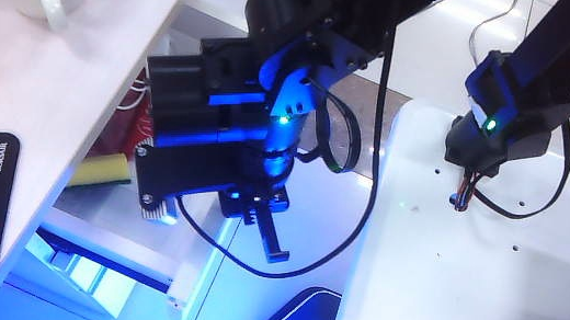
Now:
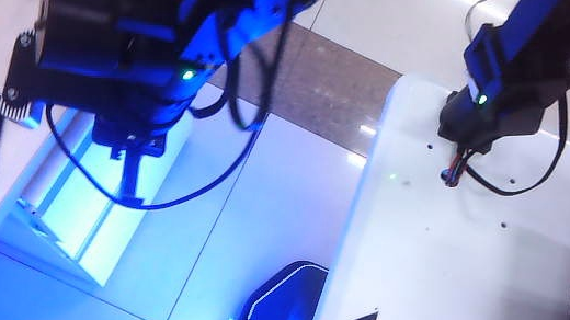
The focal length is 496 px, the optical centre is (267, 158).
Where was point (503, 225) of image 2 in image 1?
[515, 248]
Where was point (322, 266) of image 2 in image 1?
[335, 292]
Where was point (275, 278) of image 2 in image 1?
[289, 306]
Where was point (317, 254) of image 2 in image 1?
[329, 280]
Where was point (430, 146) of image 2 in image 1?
[437, 171]
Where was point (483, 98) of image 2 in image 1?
[492, 124]
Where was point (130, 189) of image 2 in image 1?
moved
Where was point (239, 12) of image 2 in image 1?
moved
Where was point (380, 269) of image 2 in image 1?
[393, 296]
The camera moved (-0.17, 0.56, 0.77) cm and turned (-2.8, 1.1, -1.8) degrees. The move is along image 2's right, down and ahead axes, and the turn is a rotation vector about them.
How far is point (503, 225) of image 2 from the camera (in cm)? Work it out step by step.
In image 1: (515, 248)
Lens distortion: small
With the camera's turn undone = (515, 248) rotated by (2.8, -1.1, 1.8) degrees = (499, 230)
Disparity in y = 230 - 225 = 5 px, too small to triangulate
Estimated depth ≈ 50.2 cm
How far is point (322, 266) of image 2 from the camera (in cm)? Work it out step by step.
In image 1: (335, 292)
Lens distortion: small
With the camera's turn undone = (335, 292) rotated by (2.8, -1.1, 1.8) degrees = (321, 268)
Disparity in y = 268 - 266 = 2 px, too small to triangulate
Estimated depth ≈ 115.5 cm
